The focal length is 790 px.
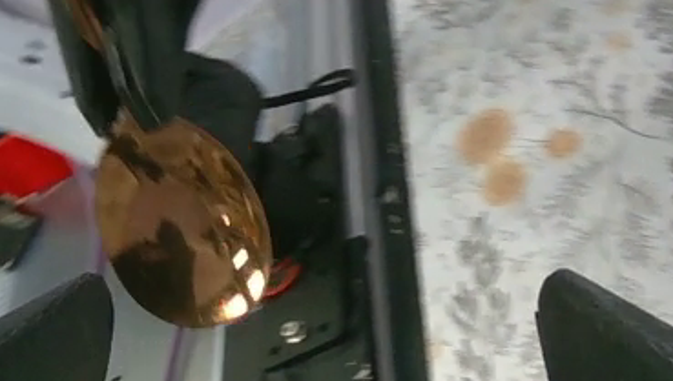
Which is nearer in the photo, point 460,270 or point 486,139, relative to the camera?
point 460,270

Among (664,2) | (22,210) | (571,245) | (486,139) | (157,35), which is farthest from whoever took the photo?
(22,210)

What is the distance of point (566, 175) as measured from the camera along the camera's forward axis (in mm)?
420

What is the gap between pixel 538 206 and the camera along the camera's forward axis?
0.42m

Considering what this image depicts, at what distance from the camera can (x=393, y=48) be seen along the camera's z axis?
1.932ft

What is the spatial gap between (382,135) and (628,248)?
0.21 m

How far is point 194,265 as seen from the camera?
16.7cm

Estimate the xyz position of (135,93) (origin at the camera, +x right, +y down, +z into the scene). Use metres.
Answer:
(-0.039, -0.019, 0.152)

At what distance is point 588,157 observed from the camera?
1.365ft

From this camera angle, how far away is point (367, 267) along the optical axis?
1.598 ft

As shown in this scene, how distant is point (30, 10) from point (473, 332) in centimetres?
56.0

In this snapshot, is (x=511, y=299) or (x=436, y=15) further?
(x=436, y=15)

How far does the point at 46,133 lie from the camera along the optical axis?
1.436ft

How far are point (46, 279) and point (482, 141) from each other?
1.646ft

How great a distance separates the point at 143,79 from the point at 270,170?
369mm

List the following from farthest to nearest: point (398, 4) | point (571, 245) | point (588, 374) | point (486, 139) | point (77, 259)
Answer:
1. point (77, 259)
2. point (398, 4)
3. point (486, 139)
4. point (571, 245)
5. point (588, 374)

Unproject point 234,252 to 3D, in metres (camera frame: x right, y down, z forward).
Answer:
(-0.022, 0.013, 0.169)

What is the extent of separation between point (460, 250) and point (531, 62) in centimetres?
12.7

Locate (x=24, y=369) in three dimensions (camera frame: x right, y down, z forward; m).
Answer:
(-0.042, 0.024, 0.106)

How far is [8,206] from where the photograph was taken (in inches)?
36.34

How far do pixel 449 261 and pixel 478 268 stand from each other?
2.2cm

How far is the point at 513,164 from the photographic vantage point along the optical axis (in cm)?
44.9

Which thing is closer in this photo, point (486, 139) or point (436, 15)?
point (486, 139)
